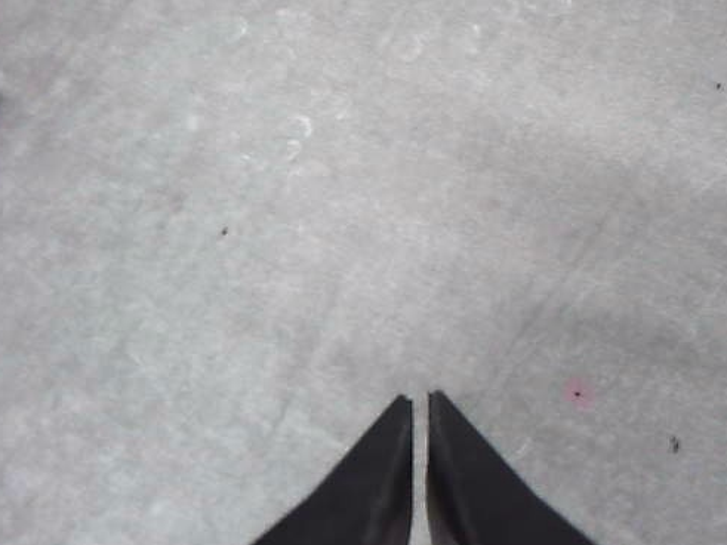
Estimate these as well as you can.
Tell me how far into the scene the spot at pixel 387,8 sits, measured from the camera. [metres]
0.31 metres.
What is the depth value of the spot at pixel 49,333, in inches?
It's roughly 11 inches from the lens.
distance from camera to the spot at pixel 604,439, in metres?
Roughly 0.24 metres.
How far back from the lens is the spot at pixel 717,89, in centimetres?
Around 27 centimetres.
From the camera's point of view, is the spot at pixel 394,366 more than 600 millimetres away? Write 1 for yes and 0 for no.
0
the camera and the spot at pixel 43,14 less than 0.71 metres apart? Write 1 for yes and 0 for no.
1
